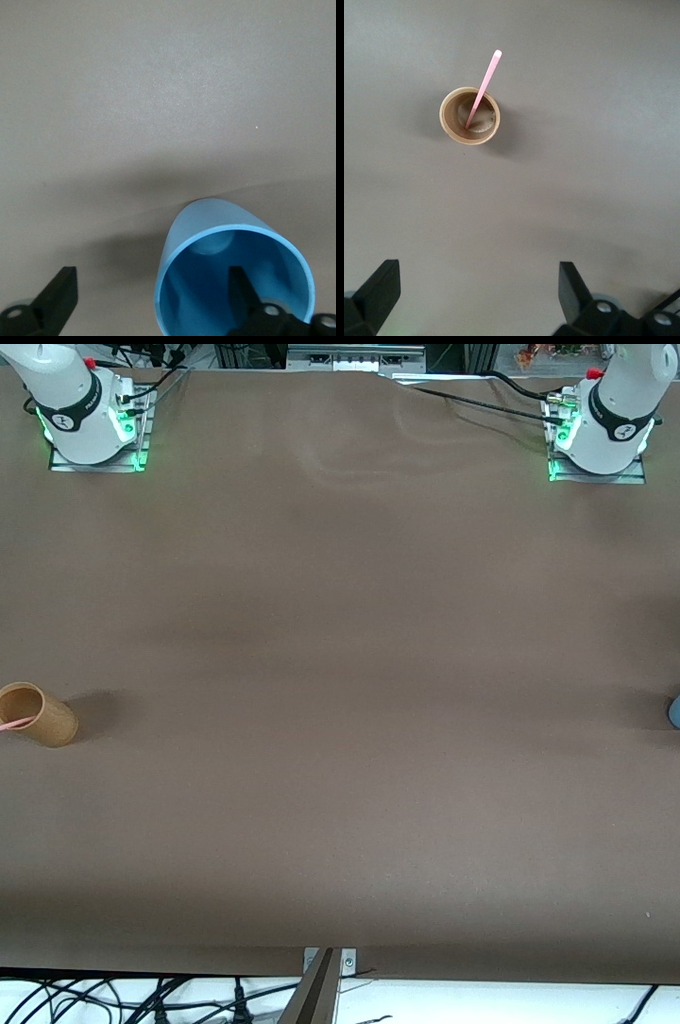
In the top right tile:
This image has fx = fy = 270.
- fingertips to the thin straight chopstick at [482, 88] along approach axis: 20.1cm
